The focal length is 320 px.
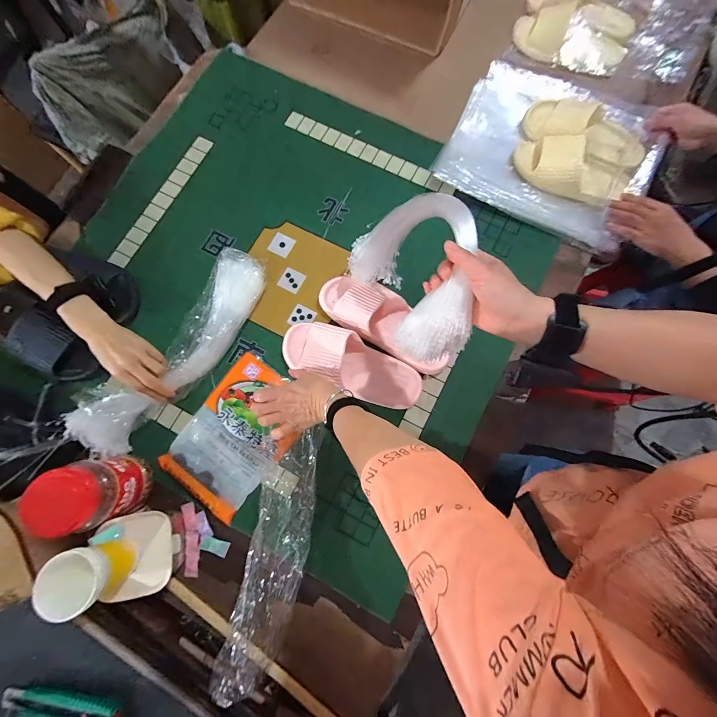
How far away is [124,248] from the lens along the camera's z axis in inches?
25.45

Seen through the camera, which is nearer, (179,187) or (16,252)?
(16,252)

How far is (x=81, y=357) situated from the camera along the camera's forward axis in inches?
22.72

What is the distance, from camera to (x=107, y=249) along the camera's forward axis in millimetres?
621

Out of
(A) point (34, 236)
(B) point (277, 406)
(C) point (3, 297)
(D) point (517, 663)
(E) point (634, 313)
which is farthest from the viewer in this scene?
(C) point (3, 297)

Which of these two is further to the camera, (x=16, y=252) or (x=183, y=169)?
(x=183, y=169)

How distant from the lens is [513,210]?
640 millimetres

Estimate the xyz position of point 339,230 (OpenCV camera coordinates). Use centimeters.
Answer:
(-4.0, -26.6, 65.7)

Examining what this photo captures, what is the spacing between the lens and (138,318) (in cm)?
65.7

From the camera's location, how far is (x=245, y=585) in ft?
1.47

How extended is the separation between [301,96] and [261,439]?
2.426ft

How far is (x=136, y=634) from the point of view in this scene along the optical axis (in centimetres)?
44.4

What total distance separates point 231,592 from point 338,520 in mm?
201

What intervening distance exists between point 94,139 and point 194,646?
1.15m

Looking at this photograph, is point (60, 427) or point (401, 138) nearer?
point (60, 427)

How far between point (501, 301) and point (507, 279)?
0.083ft

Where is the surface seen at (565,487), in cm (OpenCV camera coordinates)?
(27.5, 17.1, 42.1)

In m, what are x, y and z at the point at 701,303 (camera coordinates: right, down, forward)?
(0.647, -0.103, 0.598)

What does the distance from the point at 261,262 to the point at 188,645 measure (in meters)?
0.64

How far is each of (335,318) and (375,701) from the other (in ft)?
1.98

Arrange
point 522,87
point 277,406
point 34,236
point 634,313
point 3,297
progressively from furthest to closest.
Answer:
point 522,87 → point 3,297 → point 34,236 → point 277,406 → point 634,313

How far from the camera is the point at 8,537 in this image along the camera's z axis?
416mm

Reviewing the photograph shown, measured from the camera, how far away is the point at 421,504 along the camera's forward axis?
229 mm
